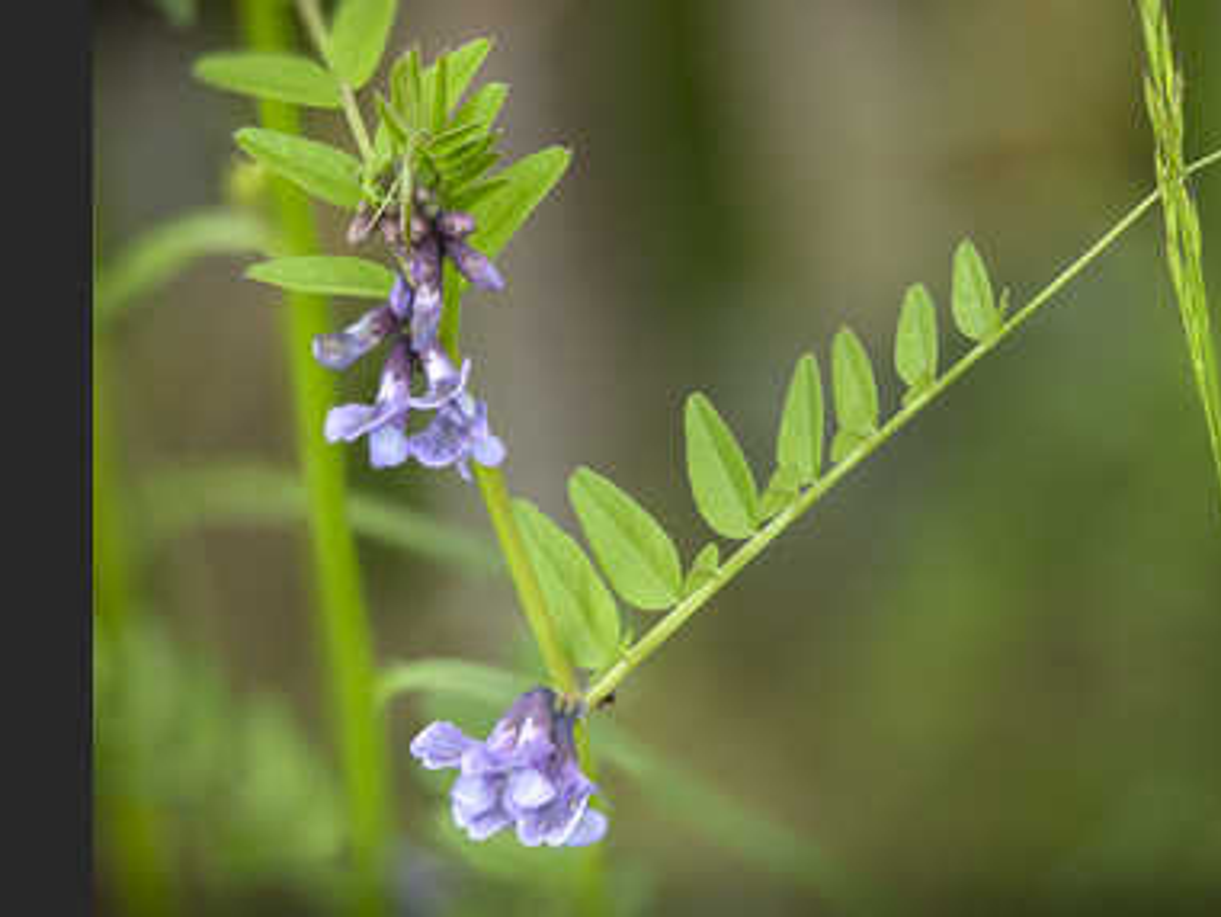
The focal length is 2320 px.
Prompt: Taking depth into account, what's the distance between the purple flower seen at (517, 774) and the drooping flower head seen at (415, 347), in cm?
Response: I'd say 4.6 cm.

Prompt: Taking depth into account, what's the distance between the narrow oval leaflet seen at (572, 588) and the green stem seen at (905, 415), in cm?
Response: I'd say 4.3 cm.

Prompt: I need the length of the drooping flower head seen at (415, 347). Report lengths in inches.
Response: Around 1.1 in long.

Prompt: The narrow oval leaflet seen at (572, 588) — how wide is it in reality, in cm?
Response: 0.7 cm, roughly.

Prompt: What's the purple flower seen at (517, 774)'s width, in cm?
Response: I'd say 2.1 cm.

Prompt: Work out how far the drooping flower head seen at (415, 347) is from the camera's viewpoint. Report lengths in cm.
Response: I'd estimate 24.6 cm.

